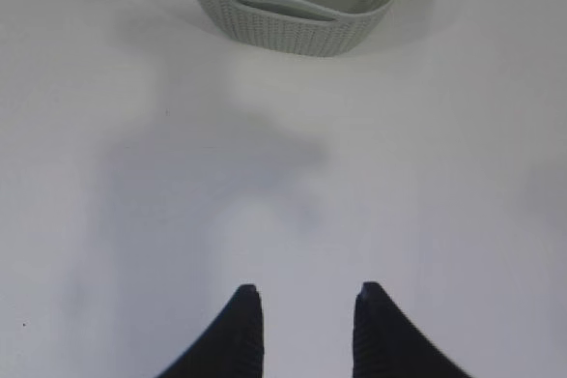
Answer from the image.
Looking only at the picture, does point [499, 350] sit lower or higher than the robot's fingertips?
In the picture, point [499, 350] appears lower than the robot's fingertips.
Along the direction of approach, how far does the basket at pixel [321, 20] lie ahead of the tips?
24.5 centimetres or so.
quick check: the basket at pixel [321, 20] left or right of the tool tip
I'm going with right.
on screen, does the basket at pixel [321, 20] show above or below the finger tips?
The basket at pixel [321, 20] appears above the finger tips in the picture.
